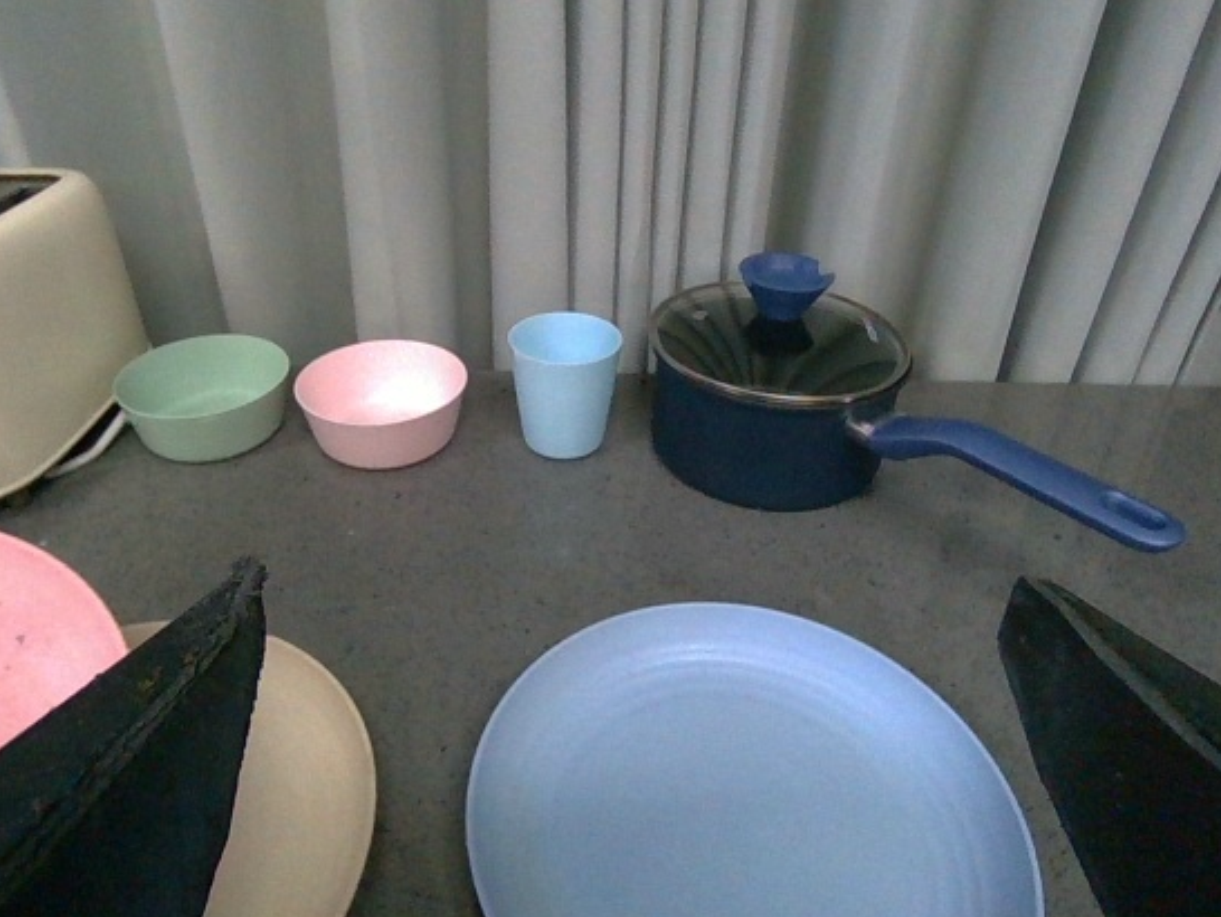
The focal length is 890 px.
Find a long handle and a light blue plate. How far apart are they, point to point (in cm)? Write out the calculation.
Long handle: pixel (1121, 515), depth ≈ 42.0 cm
Light blue plate: pixel (710, 766), depth ≈ 39.8 cm
Difference across the image ≈ 22.8 cm
Depth difference = 42.0 - 39.8 = 2.2 cm
Total distance = sqrt(difference across the image^2 + depth difference^2) = sqrt(22.8^2 + 2.2^2) = 22.9 cm
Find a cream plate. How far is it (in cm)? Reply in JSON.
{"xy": [300, 828], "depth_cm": 35.9}
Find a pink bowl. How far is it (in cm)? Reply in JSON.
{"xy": [381, 401], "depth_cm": 66.3}
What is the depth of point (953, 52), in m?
0.628
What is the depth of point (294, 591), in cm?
50.1
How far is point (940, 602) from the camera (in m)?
0.499
